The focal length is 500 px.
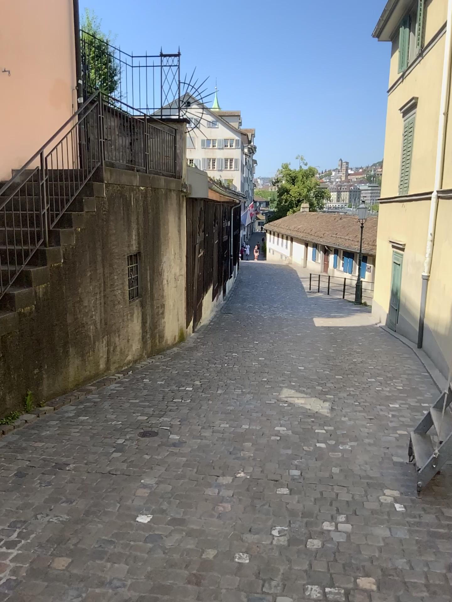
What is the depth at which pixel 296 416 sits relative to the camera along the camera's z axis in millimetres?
4852

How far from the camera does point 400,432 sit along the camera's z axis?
447 cm

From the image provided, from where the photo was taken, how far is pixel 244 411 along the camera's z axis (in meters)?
5.00

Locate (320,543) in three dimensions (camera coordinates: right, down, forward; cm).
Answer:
(49, 129, 266)

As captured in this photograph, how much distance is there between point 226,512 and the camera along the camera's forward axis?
9.74 feet

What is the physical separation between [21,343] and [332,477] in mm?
3072

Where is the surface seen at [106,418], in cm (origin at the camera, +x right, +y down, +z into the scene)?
(-115, 113, 476)

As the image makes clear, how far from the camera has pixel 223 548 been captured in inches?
102

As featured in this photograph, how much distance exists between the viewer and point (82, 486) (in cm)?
329

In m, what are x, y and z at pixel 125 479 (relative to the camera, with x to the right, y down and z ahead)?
(-0.69, 1.23, 3.41)

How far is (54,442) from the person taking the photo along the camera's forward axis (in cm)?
410

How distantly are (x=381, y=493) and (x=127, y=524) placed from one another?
1.62 m

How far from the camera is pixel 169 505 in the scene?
3047 millimetres

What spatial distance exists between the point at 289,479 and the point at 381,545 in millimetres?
884

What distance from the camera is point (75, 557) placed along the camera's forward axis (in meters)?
2.50
